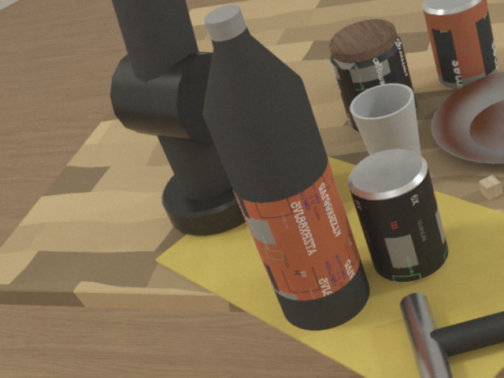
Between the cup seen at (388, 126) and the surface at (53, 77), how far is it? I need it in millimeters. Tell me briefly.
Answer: roughly 2428 mm
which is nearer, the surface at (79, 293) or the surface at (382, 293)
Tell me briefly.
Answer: The surface at (382, 293), it seems.
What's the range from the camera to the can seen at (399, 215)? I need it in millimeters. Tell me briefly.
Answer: It's 799 mm away.
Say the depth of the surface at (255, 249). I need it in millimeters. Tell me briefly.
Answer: Looks like 967 mm.
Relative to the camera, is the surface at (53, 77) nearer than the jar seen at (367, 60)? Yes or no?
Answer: No.
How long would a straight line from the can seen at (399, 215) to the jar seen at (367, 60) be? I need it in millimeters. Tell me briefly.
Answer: 276 mm
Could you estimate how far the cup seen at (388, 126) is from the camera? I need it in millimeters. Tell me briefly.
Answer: The camera is 918 mm from the cup seen at (388, 126).
